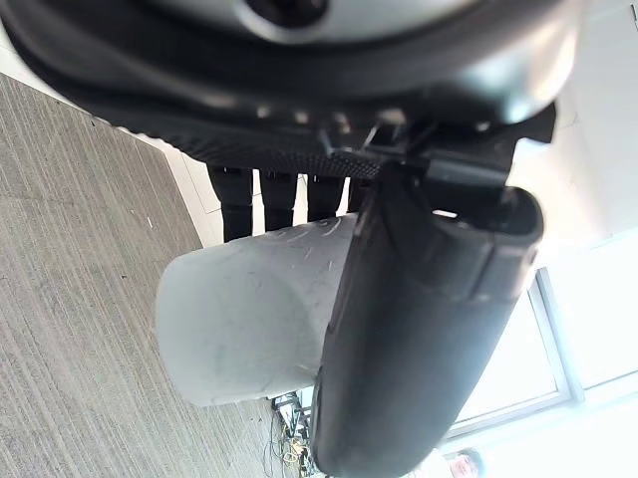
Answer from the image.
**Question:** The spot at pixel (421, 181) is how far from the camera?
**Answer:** approximately 6.2 centimeters

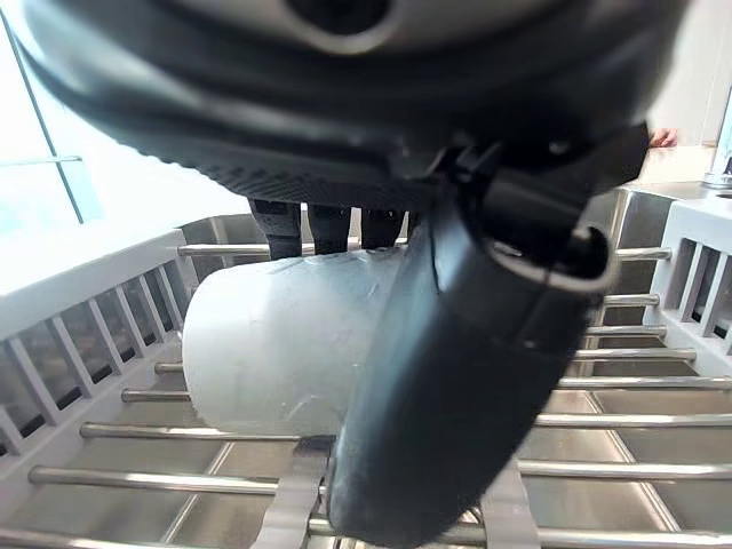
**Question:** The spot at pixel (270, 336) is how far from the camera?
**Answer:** approximately 9.6 centimeters

